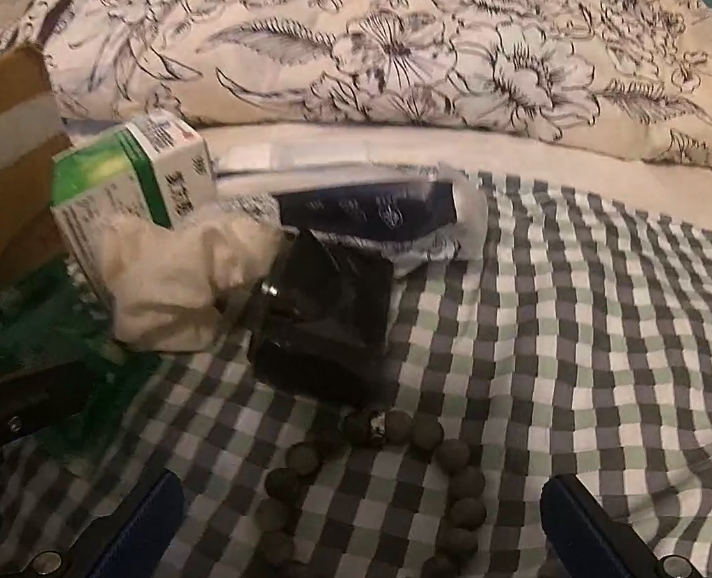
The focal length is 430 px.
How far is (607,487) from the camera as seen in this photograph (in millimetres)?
120

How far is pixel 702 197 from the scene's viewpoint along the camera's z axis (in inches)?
11.32

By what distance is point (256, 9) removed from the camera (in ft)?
1.11

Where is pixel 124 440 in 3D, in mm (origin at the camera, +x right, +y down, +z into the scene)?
(-97, 59, 151)

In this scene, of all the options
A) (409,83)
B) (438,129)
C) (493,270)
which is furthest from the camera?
(438,129)

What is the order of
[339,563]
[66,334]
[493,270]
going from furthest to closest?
[493,270] → [66,334] → [339,563]

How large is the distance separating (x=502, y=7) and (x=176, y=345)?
38.7 cm

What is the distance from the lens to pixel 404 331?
0.19m

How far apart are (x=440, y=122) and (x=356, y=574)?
1.157 ft

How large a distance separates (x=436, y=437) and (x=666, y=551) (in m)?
0.10

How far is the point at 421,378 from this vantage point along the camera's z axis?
6.63 inches

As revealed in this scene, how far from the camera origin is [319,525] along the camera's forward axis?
12.5 centimetres

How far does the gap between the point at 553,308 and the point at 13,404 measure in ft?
0.68

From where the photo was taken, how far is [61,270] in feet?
0.55

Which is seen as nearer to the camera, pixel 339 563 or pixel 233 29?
pixel 339 563

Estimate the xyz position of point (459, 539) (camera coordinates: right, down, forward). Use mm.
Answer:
(33, 79, 117)

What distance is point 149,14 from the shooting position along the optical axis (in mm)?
357

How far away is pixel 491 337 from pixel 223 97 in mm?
339

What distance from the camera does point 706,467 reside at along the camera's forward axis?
106 mm

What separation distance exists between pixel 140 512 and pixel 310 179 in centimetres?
13.8

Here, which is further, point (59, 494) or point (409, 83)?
point (409, 83)

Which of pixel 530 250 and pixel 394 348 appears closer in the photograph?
pixel 394 348

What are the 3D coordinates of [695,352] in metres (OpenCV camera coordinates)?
(0.158, 0.023, 0.153)
